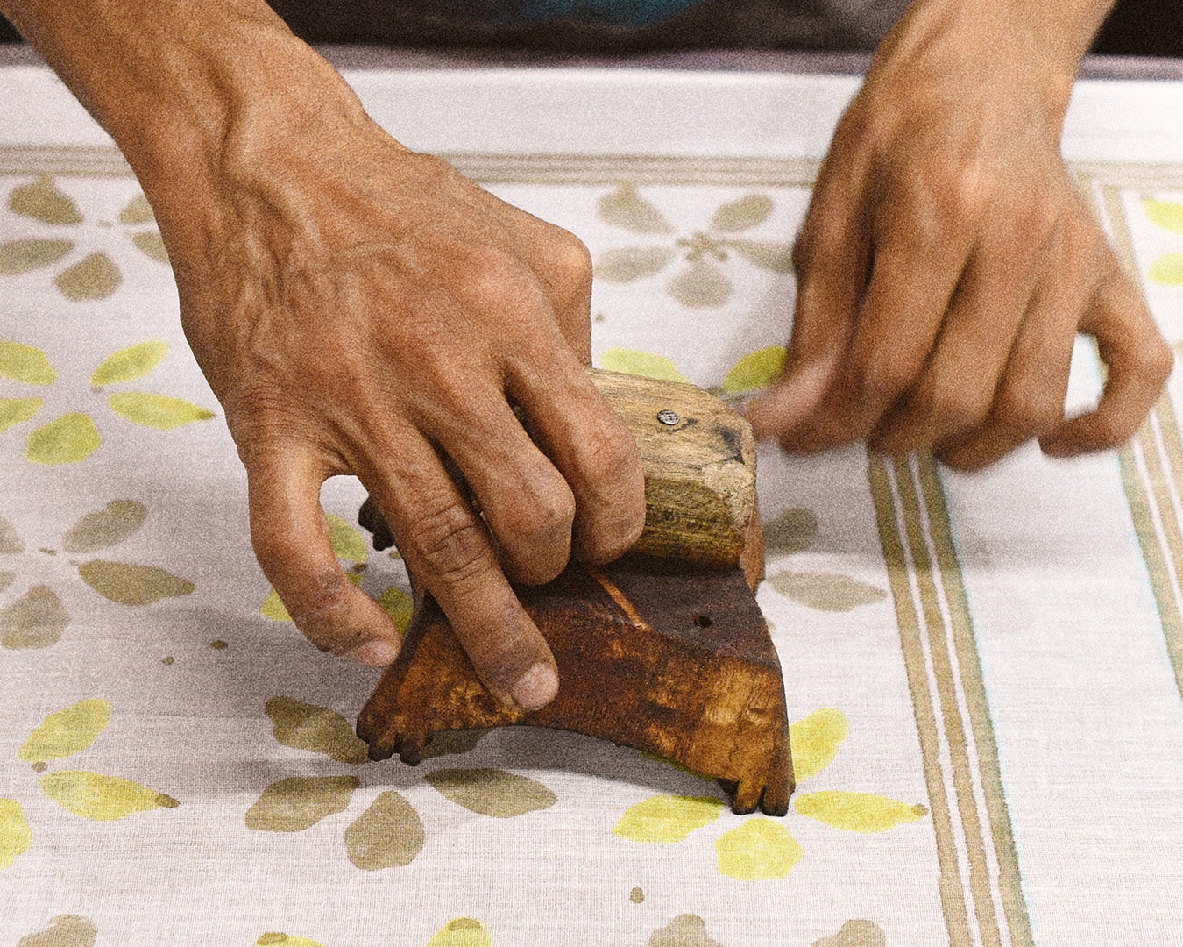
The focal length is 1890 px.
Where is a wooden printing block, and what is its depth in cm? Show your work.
Location: (634, 622)
Endpoints: (411, 764), (759, 533)
Apparent size = √((759 - 411)² + (764 - 533)²) = 418 px
Physical size ≈ 10.5 cm
Distance = focal length · physical size / apparent size = 1890 · 10.5 / 418 = 47.5 cm
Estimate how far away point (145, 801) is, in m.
0.478
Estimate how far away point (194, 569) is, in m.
0.532
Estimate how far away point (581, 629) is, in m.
0.472
